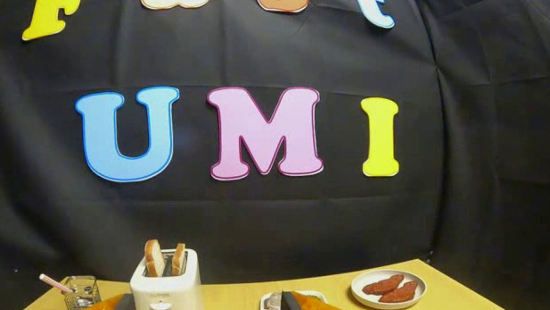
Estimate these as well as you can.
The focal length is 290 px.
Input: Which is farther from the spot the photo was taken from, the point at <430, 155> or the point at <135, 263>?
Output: the point at <430, 155>
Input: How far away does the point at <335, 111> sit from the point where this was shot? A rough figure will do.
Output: 93 centimeters
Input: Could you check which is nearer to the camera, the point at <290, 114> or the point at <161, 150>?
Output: the point at <161, 150>
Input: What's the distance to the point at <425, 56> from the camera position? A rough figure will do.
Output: 109 centimeters
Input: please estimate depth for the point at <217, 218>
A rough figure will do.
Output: 81 centimeters
